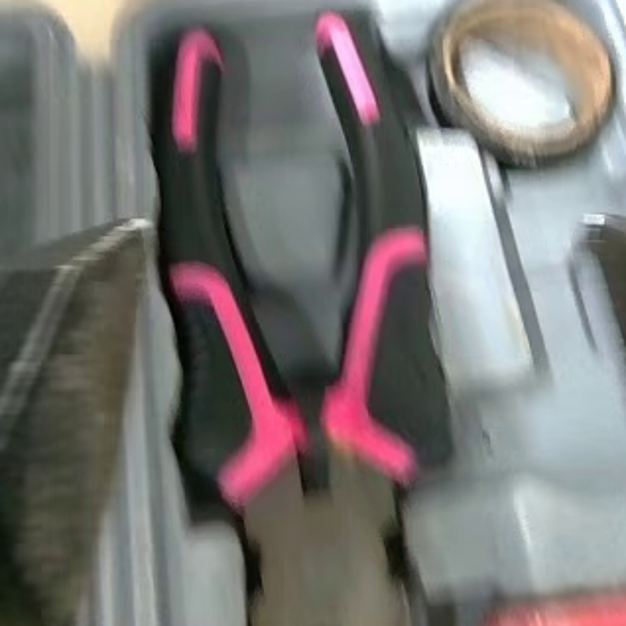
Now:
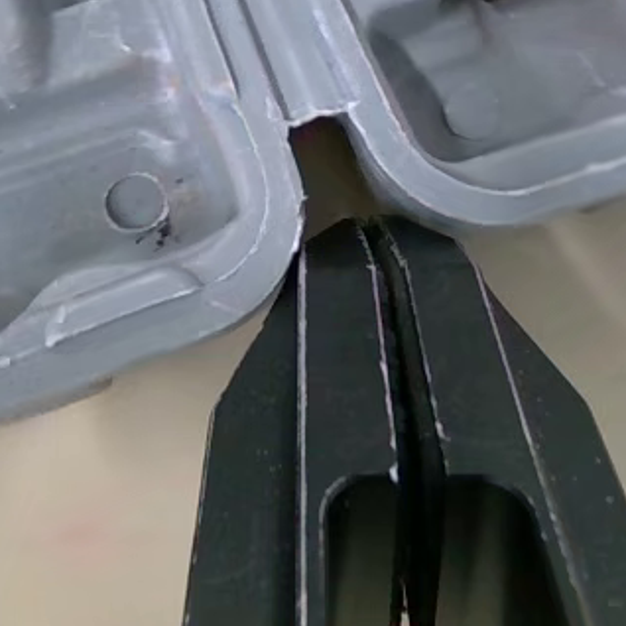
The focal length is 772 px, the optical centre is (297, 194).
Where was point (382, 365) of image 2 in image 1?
on the gripper
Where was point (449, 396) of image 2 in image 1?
on the gripper
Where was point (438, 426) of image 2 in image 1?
on the gripper
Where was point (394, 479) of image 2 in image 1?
on the gripper
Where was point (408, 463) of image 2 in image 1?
on the gripper
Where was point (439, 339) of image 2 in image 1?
on the gripper
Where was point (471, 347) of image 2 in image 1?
on the gripper
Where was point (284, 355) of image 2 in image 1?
on the gripper
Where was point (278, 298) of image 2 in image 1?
on the gripper
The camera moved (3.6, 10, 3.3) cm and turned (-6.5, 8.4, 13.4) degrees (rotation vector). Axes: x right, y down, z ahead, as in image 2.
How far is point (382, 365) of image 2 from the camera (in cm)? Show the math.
Same point in image 1: it moves with the camera, so can't triangulate
Depth ≈ 6.7 cm
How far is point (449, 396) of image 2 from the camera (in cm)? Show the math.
Same point in image 1: it moves with the camera, so can't triangulate
Depth ≈ 6.3 cm
